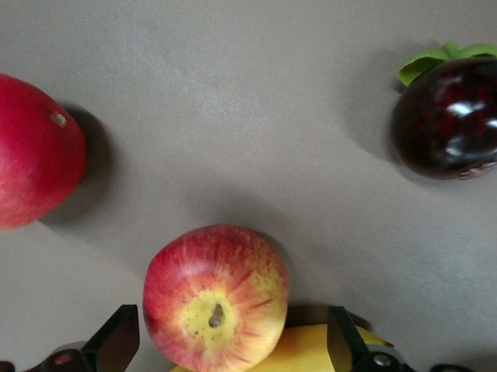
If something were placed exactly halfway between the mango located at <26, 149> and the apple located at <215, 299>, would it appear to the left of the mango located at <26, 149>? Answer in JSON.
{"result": "no"}

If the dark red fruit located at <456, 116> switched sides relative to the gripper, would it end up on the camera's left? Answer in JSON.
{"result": "yes"}

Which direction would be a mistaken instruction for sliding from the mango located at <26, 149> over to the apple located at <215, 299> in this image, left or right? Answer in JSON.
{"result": "left"}

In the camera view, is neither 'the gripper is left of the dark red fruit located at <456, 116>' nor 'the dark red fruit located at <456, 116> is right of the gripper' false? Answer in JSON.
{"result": "yes"}

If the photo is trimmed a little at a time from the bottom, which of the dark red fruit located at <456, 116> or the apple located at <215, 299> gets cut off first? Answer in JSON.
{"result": "the apple"}

